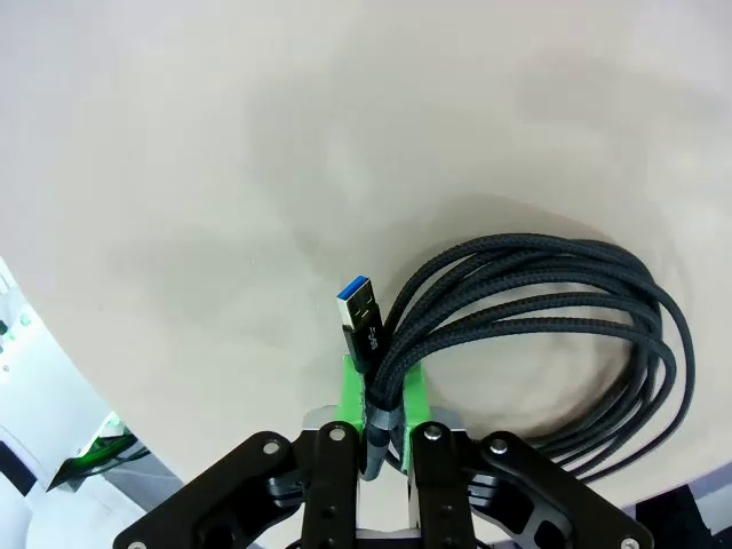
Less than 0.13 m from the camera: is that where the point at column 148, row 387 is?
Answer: No
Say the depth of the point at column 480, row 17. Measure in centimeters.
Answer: 9.8 cm
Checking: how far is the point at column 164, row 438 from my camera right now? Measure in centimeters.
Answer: 22.3 cm
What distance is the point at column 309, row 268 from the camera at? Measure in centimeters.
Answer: 14.9 cm
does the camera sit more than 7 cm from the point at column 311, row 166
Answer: Yes
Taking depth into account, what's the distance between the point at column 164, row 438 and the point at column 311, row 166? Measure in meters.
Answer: 0.197 m
